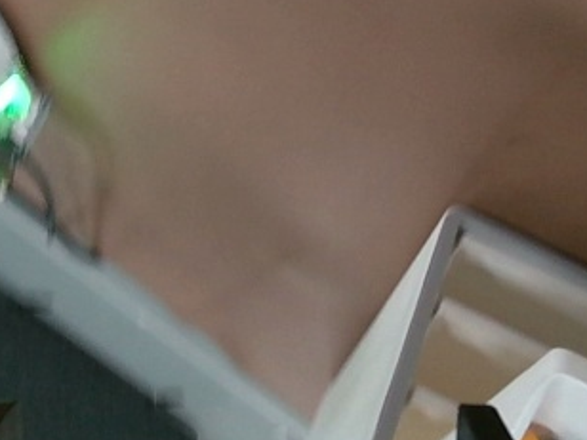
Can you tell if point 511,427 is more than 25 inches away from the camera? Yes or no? no
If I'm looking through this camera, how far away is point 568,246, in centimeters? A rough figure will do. The camera is 54 centimeters from point 568,246.
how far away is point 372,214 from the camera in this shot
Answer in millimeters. Depth: 600 millimeters.
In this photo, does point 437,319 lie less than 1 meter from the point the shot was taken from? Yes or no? yes
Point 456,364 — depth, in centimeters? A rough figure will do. Roughly 51 centimeters.
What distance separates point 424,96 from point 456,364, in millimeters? I get 184 millimeters.
